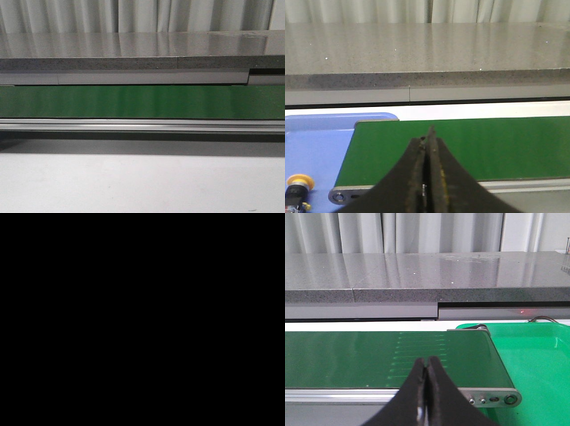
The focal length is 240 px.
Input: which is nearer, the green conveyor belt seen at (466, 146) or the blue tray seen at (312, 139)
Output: the green conveyor belt
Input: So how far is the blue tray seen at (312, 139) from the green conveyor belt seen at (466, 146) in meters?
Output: approx. 0.315 meters
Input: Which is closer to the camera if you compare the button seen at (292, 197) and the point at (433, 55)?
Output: the button seen at (292, 197)
